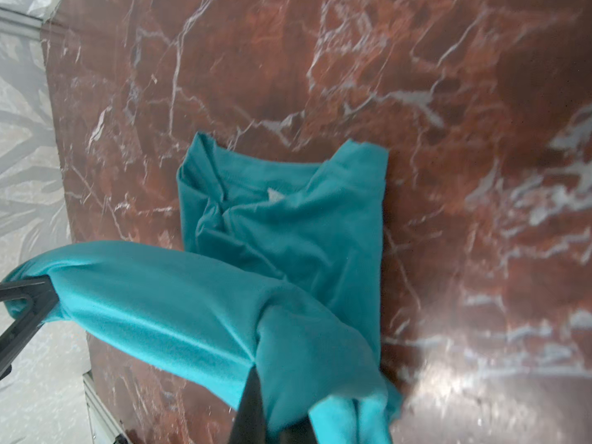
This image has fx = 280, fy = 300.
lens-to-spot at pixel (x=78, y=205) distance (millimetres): 476
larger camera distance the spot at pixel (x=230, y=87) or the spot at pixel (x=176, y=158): spot at pixel (x=176, y=158)
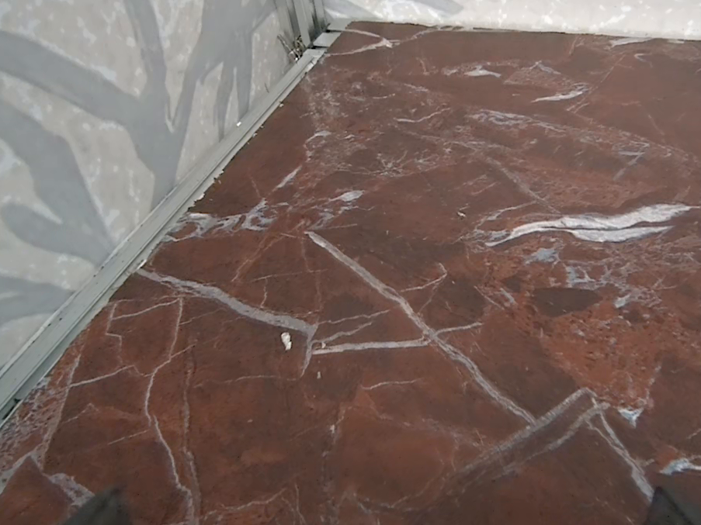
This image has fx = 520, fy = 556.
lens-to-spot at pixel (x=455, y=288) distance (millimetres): 236
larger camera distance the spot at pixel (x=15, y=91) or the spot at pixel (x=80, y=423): spot at pixel (x=15, y=91)
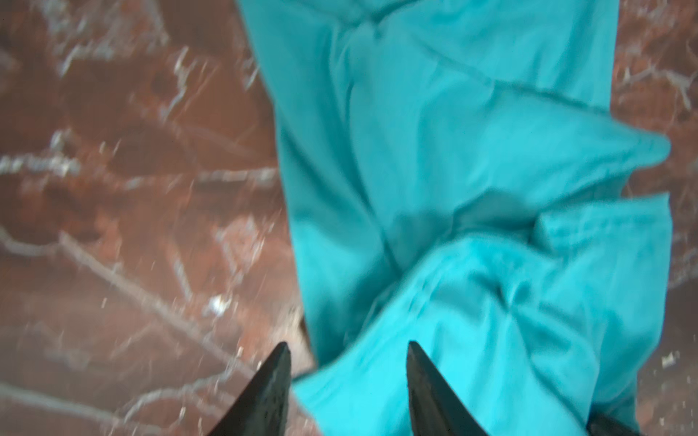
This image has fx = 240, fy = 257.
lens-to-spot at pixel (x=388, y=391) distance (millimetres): 145
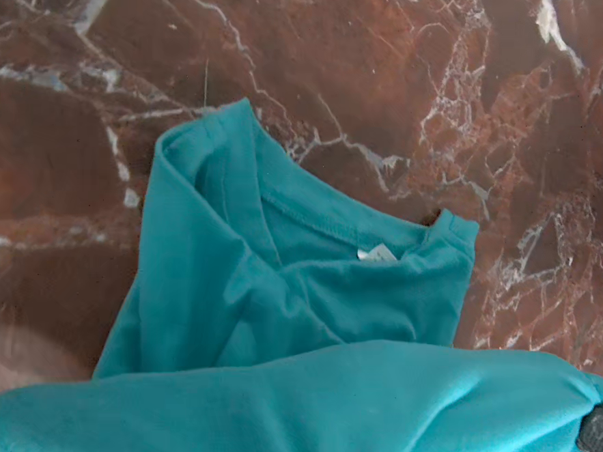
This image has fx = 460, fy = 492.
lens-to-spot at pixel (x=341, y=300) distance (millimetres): 225
